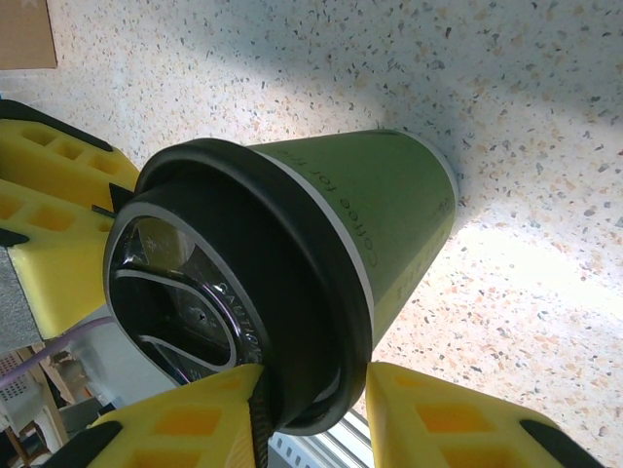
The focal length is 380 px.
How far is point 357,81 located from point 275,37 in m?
0.05

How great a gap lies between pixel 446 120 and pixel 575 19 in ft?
0.17

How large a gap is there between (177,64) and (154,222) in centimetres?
19.9

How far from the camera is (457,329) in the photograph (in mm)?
192

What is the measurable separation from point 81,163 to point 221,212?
0.08m

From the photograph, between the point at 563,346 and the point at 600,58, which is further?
the point at 563,346

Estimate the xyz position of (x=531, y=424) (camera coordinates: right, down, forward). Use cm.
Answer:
(3.5, 3.0, 6.0)

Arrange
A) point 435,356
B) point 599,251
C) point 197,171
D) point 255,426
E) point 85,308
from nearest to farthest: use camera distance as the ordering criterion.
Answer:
point 255,426 < point 197,171 < point 85,308 < point 599,251 < point 435,356

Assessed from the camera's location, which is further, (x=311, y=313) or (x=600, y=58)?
(x=600, y=58)

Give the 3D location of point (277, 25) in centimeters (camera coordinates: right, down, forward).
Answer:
(-1.8, -10.7, 19.2)

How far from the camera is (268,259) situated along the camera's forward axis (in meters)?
0.08

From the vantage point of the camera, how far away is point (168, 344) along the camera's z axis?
0.11 metres

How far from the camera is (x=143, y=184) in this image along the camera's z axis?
106 mm

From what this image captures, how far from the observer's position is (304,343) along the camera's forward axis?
0.08m

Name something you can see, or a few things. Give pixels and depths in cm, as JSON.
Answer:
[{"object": "green wall", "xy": [389, 215], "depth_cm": 11.0}, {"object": "lid", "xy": [244, 293], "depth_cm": 7.8}]

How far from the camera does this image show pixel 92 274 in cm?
11.4

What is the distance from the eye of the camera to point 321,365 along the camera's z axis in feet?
0.29

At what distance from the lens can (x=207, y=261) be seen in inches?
3.41
